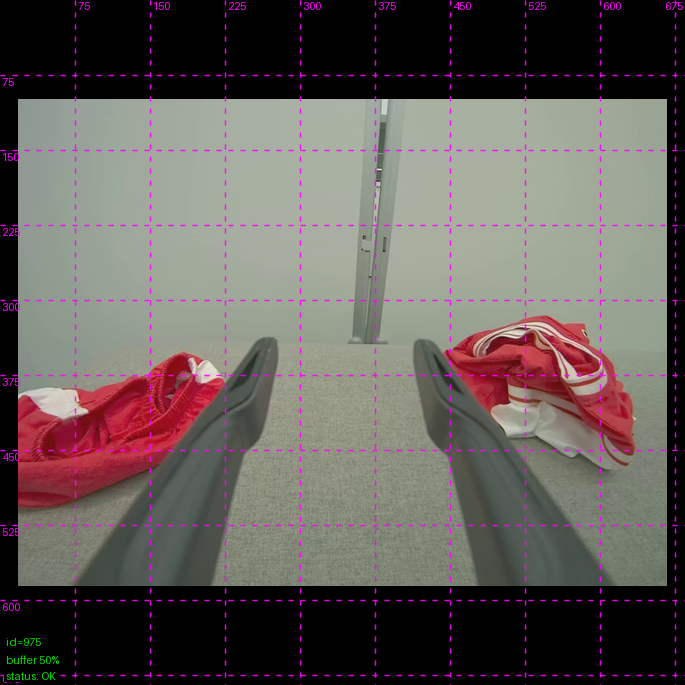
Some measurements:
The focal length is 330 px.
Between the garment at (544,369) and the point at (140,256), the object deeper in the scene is the point at (140,256).
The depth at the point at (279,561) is 23 cm.
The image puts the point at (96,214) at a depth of 69 cm.
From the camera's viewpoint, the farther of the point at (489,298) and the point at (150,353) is the point at (489,298).
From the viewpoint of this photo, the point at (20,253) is 71 cm away.
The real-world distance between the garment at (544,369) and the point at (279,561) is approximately 27 cm.
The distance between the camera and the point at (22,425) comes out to 28 cm.
